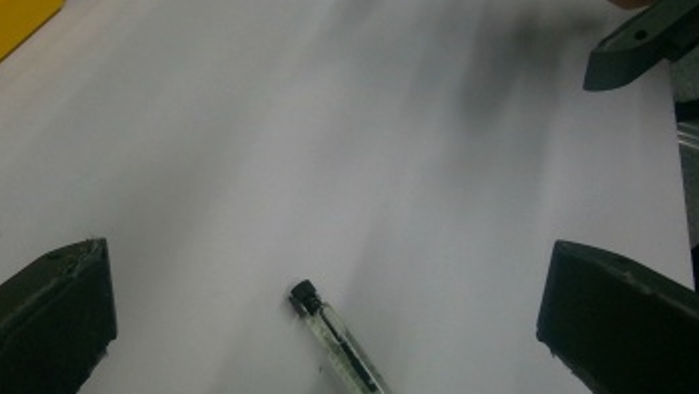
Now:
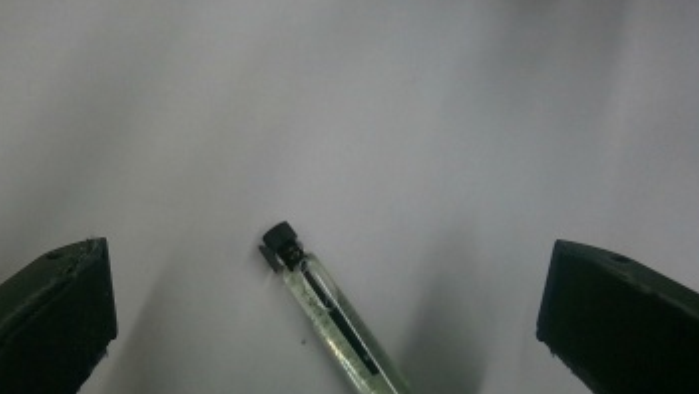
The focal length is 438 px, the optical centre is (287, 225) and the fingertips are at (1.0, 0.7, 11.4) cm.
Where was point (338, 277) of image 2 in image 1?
[346, 320]
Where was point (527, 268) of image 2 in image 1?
[495, 312]
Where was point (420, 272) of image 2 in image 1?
[408, 317]
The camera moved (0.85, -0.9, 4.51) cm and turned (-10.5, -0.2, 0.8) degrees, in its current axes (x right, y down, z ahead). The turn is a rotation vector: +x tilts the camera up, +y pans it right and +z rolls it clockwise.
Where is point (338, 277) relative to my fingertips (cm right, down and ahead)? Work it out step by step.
Match in image 1: (346, 320)
Lens distortion: small
With the camera's turn undone = (346, 320) rotated by (10.5, 0.2, -0.8) degrees = (347, 237)
Shift in y = 237 − 277 = -40 px
Pixels from centre = 237 − 225 = 12 px
Depth = (focal length × move down − pixels from centre × move ahead) / shift = (438 × (-0.9) − 12 × 4.51) / (-40) = (-394.2 − 54.12) / (-40) = -448.32 / (-40) = 11.2 cm
Right of the camera = (x − centre x) × depth / focal length = (338 − 287) × 11.2 / 438 = 1.3 cm
Down from the camera = (y − centre y) × depth / focal length = (277 − 225) × 11.2 / 438 = 1.3 cm
From the fingertips = (right, down, depth) − fingertips = (1.3, 1.3, 11.2) − (1.0, 0.7, 11.4) = (0.3, 0.6, -0.2) cm
Would closing now pinch that exact spot? yes
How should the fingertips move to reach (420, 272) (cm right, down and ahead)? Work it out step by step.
Match in image 1: (408, 317)
Lens distortion: small
With the camera's turn undone = (408, 317) rotated by (10.5, 0.2, -0.8) degrees = (408, 234)
Shift in y = 234 − 272 = -38 px
Pixels from centre = 234 − 225 = 9 px
Depth = (focal length × move down − pixels from centre × move ahead) / shift = (438 × (-0.9) − 9 × 4.51) / (-38) = (-394.2 − 40.59) / (-38) = -434.79 / (-38) = 11.4 cm
Right of the camera = (x − centre x) × depth / focal length = (420 − 287) × 11.4 / 438 = 3.5 cm
Down from the camera = (y − centre y) × depth / focal length = (272 − 225) × 11.4 / 438 = 1.2 cm
From the fingertips = (right, down, depth) − fingertips = (3.5, 1.2, 11.4) − (1.0, 0.7, 11.4) = (2.5, 0.5, 0.0) cm
Would closing now pinch that exact spot? maybe
